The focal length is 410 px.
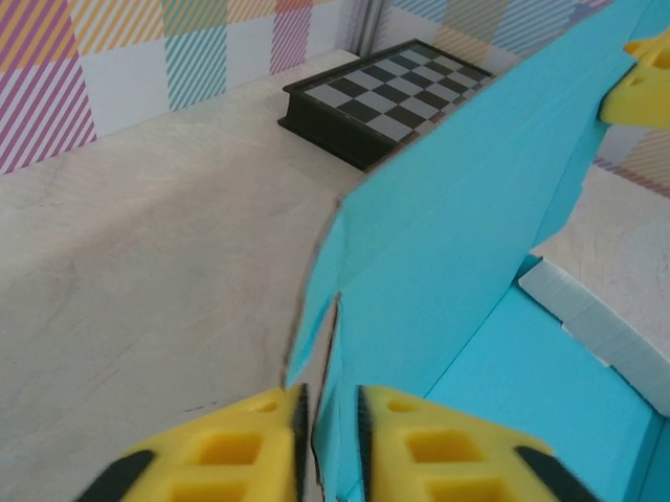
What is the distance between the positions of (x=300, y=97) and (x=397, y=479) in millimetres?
436

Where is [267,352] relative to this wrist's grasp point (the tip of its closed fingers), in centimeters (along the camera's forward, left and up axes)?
(17.5, 4.1, -3.1)

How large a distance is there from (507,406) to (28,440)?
26.2 cm

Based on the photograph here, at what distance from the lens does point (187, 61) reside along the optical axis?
0.430 m

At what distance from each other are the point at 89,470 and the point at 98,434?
17 mm

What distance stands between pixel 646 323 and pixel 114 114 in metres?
0.527

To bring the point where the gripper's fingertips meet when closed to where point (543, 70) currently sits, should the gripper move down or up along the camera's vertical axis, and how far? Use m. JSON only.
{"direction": "up", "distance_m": 0.090}

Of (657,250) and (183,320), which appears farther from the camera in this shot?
(657,250)

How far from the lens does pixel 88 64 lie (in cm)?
34.2

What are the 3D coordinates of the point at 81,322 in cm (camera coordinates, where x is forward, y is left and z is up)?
(25.5, 15.5, -4.4)

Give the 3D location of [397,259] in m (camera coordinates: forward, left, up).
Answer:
(0.103, -0.017, -0.002)

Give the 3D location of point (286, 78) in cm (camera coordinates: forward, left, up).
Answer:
(56.7, 5.9, 24.0)

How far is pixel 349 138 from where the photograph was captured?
0.434 m

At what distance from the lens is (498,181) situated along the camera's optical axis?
13.9 centimetres

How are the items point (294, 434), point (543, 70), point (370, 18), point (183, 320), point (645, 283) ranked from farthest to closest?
point (370, 18)
point (645, 283)
point (183, 320)
point (543, 70)
point (294, 434)

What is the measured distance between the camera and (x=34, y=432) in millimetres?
208

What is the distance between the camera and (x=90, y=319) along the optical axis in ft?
0.844

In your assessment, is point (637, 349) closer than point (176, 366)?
No

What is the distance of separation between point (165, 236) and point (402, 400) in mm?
281

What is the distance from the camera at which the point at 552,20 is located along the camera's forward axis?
0.587 m

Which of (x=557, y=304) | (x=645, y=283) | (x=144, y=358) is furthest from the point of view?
(x=645, y=283)

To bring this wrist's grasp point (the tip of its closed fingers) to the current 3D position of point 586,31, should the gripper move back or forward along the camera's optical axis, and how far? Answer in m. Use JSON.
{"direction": "forward", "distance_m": 0.047}

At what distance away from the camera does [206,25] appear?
426 millimetres

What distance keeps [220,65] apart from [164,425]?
1.315ft

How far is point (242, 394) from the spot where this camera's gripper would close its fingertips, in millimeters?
168

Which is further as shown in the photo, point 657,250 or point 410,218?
point 657,250

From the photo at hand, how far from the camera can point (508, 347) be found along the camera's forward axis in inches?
10.61
